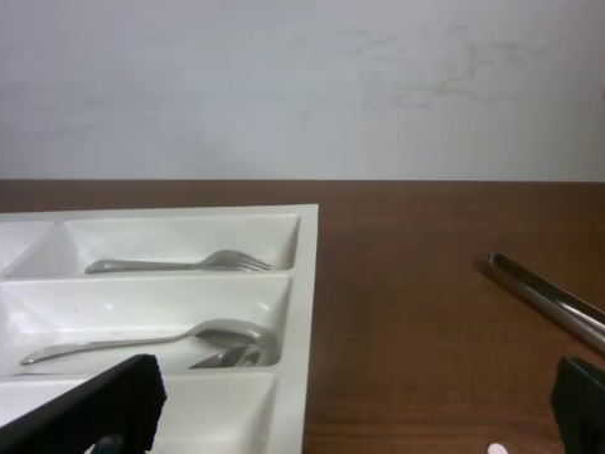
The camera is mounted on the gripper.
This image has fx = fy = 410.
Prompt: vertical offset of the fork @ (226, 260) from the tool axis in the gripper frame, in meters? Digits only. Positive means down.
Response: 0.138

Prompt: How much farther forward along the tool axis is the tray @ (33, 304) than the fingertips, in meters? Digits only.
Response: 0.203

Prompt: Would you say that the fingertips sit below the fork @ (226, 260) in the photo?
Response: yes

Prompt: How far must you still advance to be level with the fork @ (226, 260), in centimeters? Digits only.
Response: 29.8

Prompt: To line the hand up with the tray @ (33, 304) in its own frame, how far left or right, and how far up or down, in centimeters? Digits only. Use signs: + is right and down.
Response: (-26.5, 12.7)

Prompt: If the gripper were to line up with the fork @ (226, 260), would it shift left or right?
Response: left

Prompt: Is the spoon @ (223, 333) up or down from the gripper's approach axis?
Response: down

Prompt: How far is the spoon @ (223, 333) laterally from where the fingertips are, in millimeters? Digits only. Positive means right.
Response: -106

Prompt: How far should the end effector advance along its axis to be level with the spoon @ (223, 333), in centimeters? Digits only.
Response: 19.1

